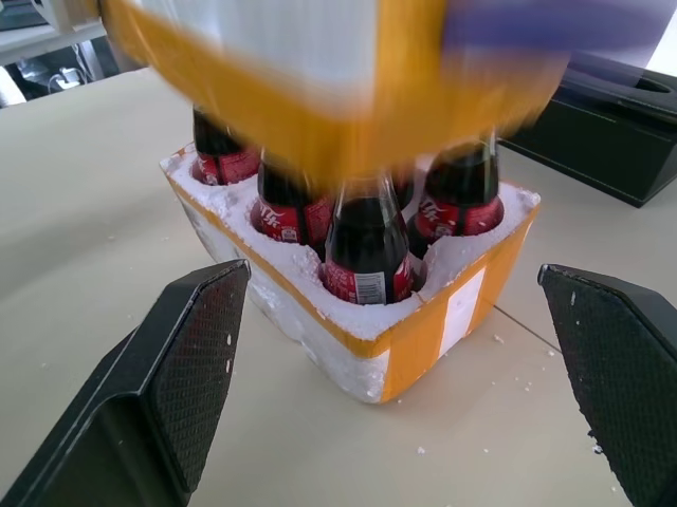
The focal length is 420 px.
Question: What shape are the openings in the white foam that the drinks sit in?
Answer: Round

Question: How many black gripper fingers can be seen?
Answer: Two

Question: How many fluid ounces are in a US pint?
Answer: 16 fluid ounces

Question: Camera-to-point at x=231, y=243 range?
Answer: 30.3 centimeters

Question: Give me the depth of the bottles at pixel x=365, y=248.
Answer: 22.3 centimeters

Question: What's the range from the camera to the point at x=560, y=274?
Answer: 9.4 centimeters

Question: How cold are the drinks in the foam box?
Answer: I can't tell their temperature from a photo.

